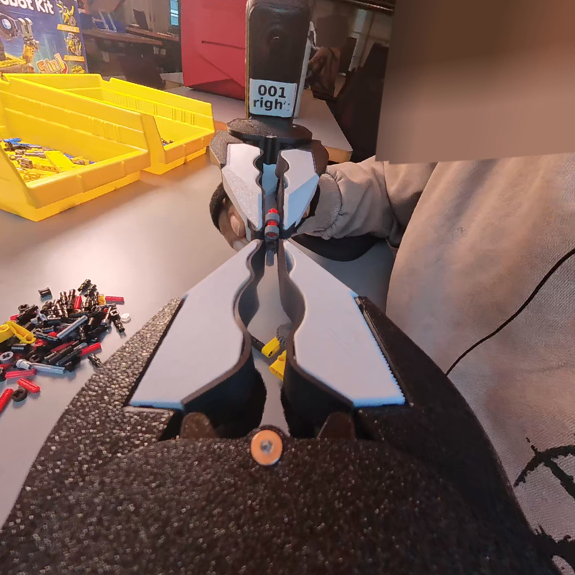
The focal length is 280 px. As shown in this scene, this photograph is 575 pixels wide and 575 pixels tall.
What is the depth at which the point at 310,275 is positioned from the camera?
0.108m

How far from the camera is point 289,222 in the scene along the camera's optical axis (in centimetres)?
15.0

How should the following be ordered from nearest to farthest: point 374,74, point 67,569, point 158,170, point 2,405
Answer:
1. point 67,569
2. point 2,405
3. point 158,170
4. point 374,74

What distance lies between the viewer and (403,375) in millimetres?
73

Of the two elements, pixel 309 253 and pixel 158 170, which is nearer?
pixel 309 253

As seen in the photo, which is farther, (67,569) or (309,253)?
(309,253)

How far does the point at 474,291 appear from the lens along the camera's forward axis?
22.5 cm

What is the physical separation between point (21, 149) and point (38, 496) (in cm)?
62.3

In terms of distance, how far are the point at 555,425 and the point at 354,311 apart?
162mm

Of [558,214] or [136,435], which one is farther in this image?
[558,214]

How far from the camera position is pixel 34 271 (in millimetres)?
263

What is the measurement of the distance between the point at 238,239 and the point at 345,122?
1.224 m

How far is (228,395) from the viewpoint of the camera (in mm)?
69

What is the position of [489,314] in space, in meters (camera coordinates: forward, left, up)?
(0.211, -0.147, -0.018)

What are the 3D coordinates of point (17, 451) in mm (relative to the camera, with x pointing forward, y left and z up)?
(163, 162, -97)

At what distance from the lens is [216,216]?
0.226m

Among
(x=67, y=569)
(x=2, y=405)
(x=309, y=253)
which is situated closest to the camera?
(x=67, y=569)

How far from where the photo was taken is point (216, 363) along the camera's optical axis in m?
0.073

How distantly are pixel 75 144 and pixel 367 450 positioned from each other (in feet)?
2.025

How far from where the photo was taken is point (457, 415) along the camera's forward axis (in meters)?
0.065

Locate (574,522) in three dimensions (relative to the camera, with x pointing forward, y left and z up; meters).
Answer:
(0.155, -0.145, -0.119)

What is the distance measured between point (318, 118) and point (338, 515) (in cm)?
114.1

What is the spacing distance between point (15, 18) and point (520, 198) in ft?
2.509
